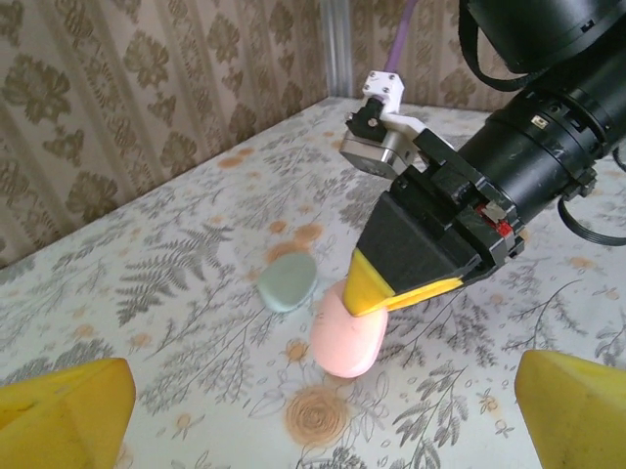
### the pink charging case seen at (347,340) vs the surface at (276,92), which is further away
The surface at (276,92) lies farther out.

### what is distance of the surface at (350,321) to the camera
0.229 m from the camera.

### i need the depth for the surface at (48,241)
The depth is 0.464 m.

### Estimate the camera's range to the surface at (427,314).
I'd estimate 0.307 m.

